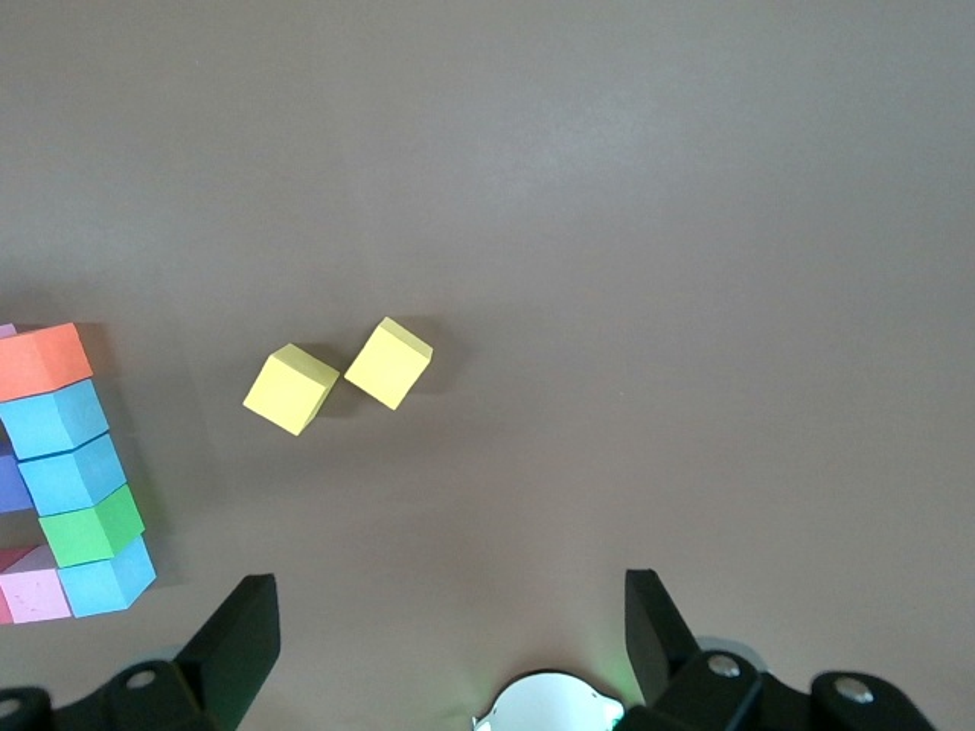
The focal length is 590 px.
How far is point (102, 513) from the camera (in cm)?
62.0
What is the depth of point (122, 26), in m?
0.554
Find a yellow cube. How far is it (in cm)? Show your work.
Position in the image: (290, 392)
Edges: (272, 420), (310, 356)
Apparent span = sqrt((310 - 272)**2 + (420 - 356)**2) = 74 px
Actual span ~ 7.5 cm
Distance = focal length * actual span / apparent span = 590 * 7.5 / 74 = 59.8 cm
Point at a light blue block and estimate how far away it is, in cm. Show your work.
Position in the image: (69, 480)
Edges: (65, 452), (84, 508)
Apparent span = sqrt((84 - 65)**2 + (508 - 452)**2) = 59 px
Actual span ~ 6.2 cm
Distance = focal length * actual span / apparent span = 590 * 6.2 / 59 = 62.0 cm
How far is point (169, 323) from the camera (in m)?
0.622
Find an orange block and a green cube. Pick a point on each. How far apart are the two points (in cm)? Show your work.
Orange block: at (41, 361), depth ~ 57.3 cm
Green cube: at (93, 533), depth ~ 61.3 cm
Offset across the image ~ 18.2 cm
Depth offset = 61.3 - 57.3 = 4.0 cm
Distance = sqrt(offset across the image**2 + depth offset**2) = sqrt(18.2**2 + 4.0**2) = 18.6 cm
